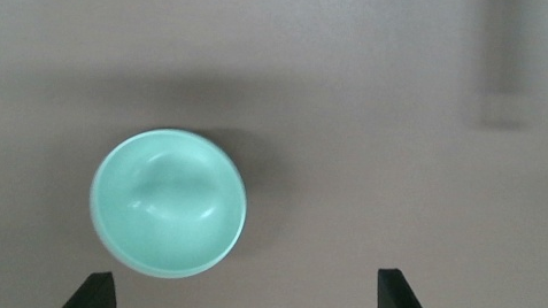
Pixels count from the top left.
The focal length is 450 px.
the green bowl est. width: 0.137 m
the green bowl depth estimate: 0.427 m
